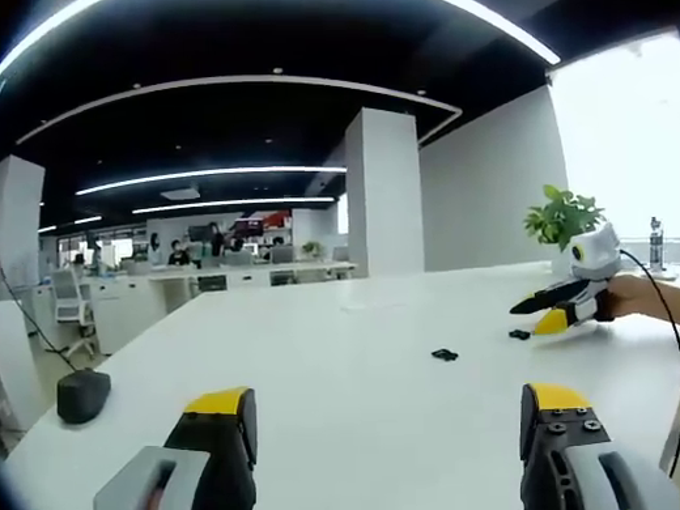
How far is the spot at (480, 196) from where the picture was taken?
2.87 meters
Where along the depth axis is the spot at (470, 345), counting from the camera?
0.32 meters
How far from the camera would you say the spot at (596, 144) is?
1.50 meters
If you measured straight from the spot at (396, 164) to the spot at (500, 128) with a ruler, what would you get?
1.32 meters
